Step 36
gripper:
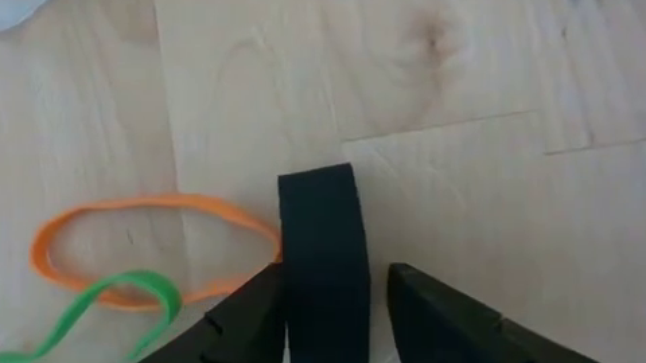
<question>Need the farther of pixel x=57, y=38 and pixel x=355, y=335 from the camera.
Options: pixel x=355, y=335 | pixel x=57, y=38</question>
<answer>pixel x=57, y=38</answer>
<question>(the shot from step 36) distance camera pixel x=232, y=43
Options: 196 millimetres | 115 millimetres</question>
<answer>115 millimetres</answer>
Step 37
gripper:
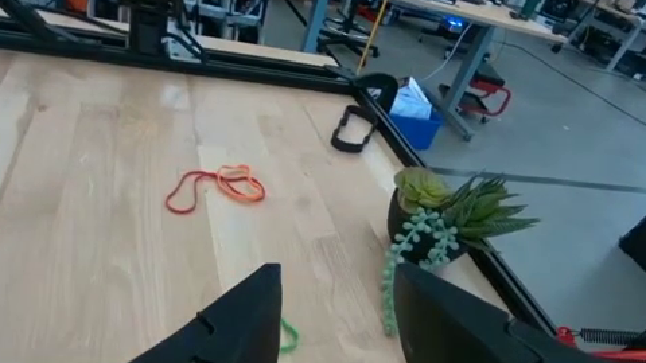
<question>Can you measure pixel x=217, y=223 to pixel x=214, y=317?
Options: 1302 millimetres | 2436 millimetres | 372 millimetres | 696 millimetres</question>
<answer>372 millimetres</answer>
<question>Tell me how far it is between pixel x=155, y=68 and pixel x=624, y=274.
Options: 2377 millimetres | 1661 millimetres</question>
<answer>2377 millimetres</answer>
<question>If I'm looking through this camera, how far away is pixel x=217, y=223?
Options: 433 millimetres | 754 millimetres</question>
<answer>433 millimetres</answer>
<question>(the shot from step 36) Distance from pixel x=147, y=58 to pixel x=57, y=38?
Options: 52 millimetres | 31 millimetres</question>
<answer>31 millimetres</answer>
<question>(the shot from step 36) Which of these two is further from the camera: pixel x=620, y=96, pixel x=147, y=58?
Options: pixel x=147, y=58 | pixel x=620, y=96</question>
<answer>pixel x=147, y=58</answer>
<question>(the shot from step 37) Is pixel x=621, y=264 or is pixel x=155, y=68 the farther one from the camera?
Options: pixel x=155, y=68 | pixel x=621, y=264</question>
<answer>pixel x=621, y=264</answer>
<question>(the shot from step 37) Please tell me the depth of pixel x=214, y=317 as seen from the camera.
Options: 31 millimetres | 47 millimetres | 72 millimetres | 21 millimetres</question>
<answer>72 millimetres</answer>
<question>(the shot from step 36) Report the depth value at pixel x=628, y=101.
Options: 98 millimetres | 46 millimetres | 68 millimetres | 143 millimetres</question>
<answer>98 millimetres</answer>
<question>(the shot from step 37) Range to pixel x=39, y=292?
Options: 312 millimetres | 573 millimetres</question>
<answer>312 millimetres</answer>
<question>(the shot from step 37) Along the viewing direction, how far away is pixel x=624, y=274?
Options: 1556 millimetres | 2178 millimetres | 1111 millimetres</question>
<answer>2178 millimetres</answer>
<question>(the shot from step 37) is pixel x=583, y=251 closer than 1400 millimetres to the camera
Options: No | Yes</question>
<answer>No</answer>
